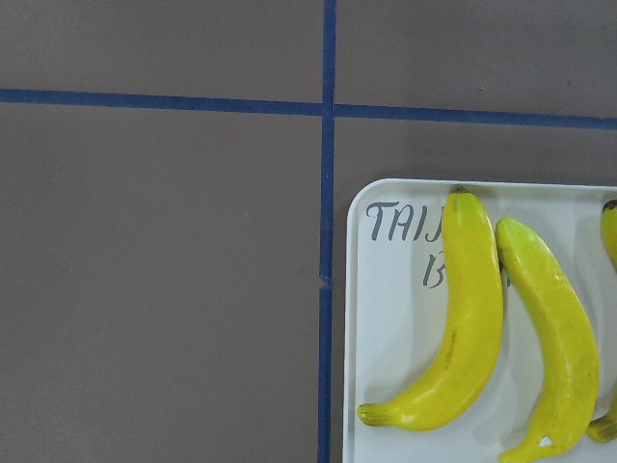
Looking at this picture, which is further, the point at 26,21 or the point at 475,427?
the point at 475,427

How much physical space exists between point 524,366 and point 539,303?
0.209 ft

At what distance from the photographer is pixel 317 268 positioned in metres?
0.354

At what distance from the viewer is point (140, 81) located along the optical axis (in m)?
0.338

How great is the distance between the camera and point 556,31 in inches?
14.86

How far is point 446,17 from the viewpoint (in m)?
0.366

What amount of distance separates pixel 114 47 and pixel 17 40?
69 millimetres

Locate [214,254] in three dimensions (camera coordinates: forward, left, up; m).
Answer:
(0.345, 0.073, -0.015)

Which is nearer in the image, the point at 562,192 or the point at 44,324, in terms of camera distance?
the point at 44,324

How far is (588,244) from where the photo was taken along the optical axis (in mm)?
383

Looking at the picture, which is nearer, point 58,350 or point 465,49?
point 58,350

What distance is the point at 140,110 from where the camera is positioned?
1.109ft

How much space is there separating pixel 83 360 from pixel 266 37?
0.926 ft

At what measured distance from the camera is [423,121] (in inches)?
14.35

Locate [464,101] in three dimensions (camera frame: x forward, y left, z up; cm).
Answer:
(36.8, -12.7, 10.9)

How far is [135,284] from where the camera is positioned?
33.8 cm

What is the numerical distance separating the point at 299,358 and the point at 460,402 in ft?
0.412

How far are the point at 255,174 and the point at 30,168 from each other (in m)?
0.165

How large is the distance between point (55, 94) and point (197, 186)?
123 millimetres

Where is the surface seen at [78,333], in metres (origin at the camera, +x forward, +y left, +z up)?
(0.333, 0.172, -0.074)

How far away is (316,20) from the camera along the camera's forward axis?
353 mm
